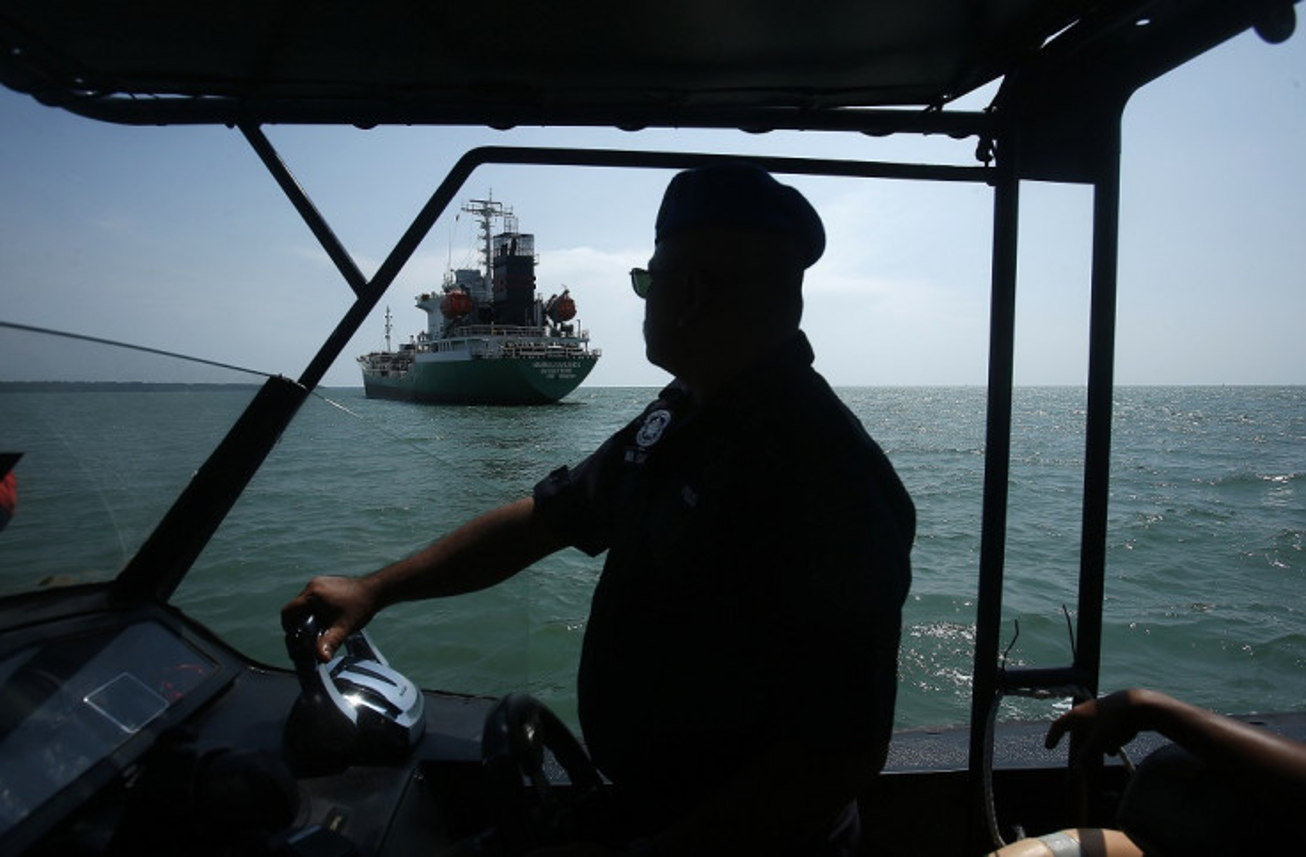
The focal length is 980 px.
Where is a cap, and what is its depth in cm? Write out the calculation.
Location: (740, 206)
Opposite edges: (666, 192), (824, 228)
Span in pixels = √((824 − 666)² + (228 − 192)²) = 162 px
Physical span ≈ 26.8 cm
Distance from the camera = focal length × physical span ÷ span in pixels = 980 × 26.8 ÷ 162 = 162.1 cm
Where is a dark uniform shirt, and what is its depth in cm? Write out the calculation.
Location: (737, 582)
Opposite edges: (673, 820), (801, 334)
Span in pixels = √((801 − 673)² + (820 − 334)²) = 503 px
Physical span ≈ 75.6 cm
Distance from the camera = focal length × physical span ÷ span in pixels = 980 × 75.6 ÷ 503 = 147.3 cm
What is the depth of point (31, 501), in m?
1.622
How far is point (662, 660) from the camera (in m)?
1.514
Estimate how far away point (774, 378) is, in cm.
153.5
